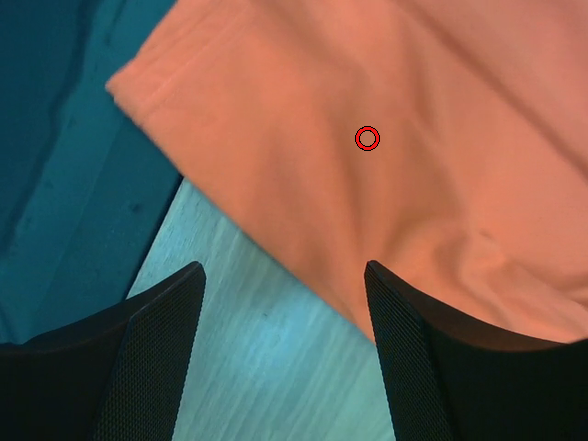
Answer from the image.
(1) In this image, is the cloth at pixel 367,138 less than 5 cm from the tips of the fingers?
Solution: No
